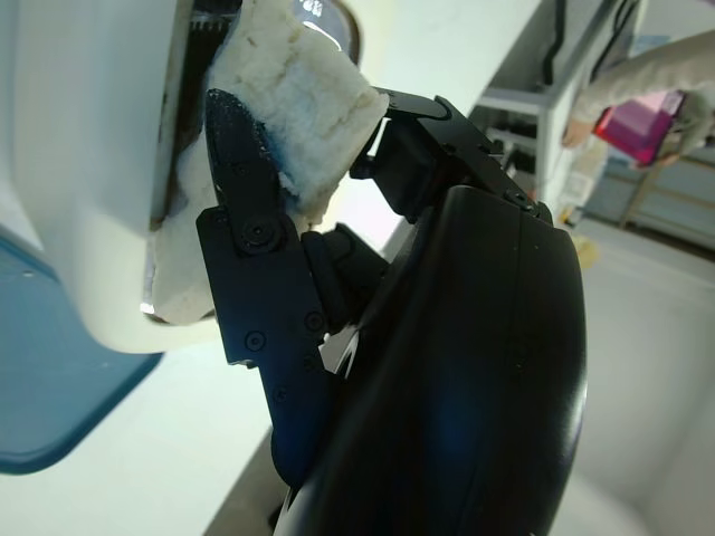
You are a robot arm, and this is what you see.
What is the distance between the point at (245, 442) and the point at (355, 27), measured point to point?
(1) 140.3 centimeters
(2) 63.8 centimeters
Answer: 2
Which one is deeper in the image, the point at (245, 442) or the point at (99, 201)?
(1) the point at (245, 442)
(2) the point at (99, 201)
Answer: 1
Okay, how far behind the point at (144, 266) does the point at (47, 371) sit?
(1) 13.4 centimeters
(2) 56.5 centimeters
(3) 115.9 centimeters
(4) 27.5 centimeters
Answer: 1
does the camera sit more than 30 centimeters from the point at (355, 27)
(1) No
(2) Yes
Answer: 1
How far is the point at (575, 123) from where the picture was taken?
(1) 109.7 centimeters
(2) 70.8 centimeters
Answer: 1
